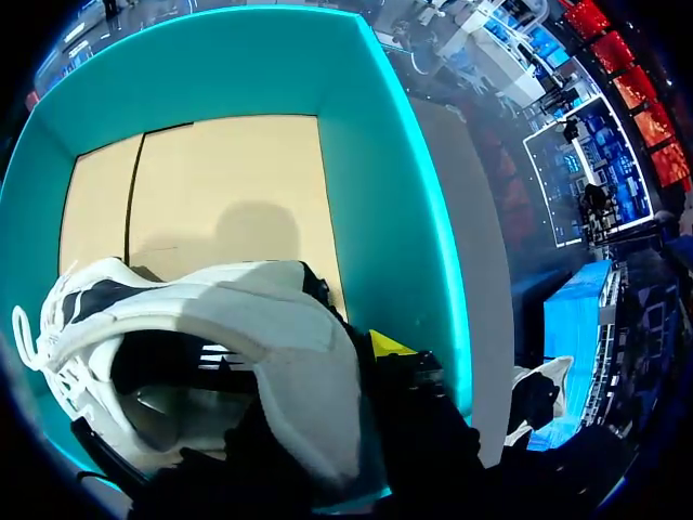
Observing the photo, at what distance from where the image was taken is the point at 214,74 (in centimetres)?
13.1

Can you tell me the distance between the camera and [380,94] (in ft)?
0.348

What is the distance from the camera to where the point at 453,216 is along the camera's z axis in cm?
28.0

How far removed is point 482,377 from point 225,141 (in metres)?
0.434

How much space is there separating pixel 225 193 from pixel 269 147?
0.210 feet

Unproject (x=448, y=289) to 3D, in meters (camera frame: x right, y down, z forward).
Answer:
(0.038, 0.015, 0.083)

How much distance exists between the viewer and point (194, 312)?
0.067m

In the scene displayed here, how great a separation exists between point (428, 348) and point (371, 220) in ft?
0.258

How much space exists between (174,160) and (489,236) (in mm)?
415

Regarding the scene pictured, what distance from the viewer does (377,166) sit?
122 millimetres

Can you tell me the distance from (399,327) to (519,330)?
1.706 metres

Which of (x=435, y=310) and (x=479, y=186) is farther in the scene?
(x=479, y=186)

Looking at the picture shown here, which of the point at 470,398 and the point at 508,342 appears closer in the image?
the point at 470,398

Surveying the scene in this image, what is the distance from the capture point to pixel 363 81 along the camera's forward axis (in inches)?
4.76

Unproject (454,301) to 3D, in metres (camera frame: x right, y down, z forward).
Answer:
(0.040, 0.020, 0.082)

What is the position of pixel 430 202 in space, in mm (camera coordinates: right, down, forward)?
(32, -19, 88)

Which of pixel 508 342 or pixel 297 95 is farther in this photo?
pixel 508 342

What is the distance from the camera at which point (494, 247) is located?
0.301m

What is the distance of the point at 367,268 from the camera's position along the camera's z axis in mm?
150

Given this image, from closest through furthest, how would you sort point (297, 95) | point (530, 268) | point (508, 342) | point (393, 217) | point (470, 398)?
point (470, 398), point (393, 217), point (297, 95), point (508, 342), point (530, 268)

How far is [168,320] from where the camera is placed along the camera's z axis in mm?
64

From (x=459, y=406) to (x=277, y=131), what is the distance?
0.267 m

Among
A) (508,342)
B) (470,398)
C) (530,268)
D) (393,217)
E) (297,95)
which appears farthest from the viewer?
(530,268)
